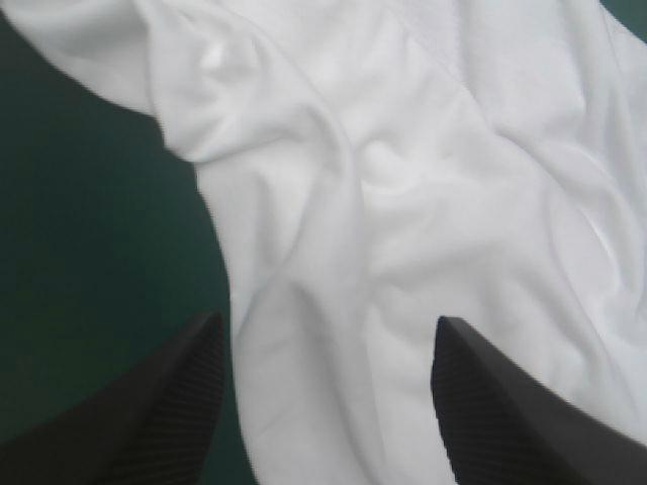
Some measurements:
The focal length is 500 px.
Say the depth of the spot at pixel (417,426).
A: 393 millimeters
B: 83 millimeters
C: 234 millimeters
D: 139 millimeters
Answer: C
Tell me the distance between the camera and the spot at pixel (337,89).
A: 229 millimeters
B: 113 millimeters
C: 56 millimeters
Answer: A
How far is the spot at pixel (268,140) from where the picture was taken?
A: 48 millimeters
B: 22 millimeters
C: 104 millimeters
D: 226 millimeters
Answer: D
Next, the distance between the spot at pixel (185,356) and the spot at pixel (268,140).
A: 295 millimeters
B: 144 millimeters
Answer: B
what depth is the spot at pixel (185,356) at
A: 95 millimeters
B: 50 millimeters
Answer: A
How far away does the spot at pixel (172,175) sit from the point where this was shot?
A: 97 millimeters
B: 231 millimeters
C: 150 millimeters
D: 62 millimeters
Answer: B
